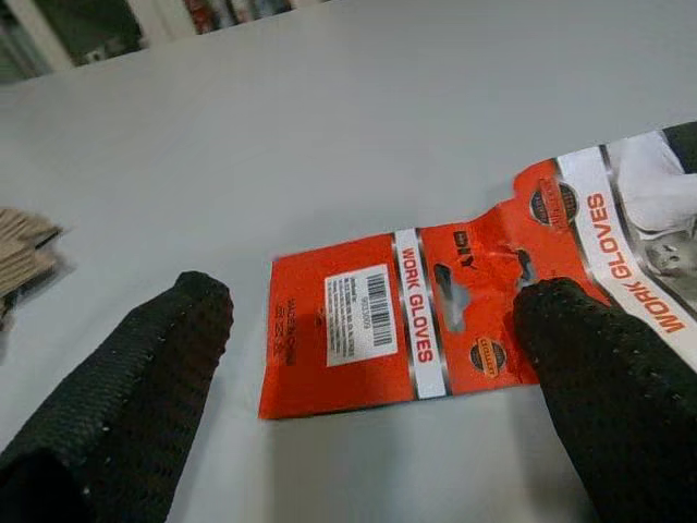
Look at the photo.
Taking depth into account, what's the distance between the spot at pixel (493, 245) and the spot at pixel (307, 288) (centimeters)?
They're about 6 cm apart.
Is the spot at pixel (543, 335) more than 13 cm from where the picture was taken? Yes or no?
No
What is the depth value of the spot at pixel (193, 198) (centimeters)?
About 19 cm from the camera.
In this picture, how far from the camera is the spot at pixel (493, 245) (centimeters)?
Approximately 12 cm.
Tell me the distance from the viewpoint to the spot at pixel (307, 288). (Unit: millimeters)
Close to 130 mm.
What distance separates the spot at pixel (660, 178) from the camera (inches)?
It's 5 in away.
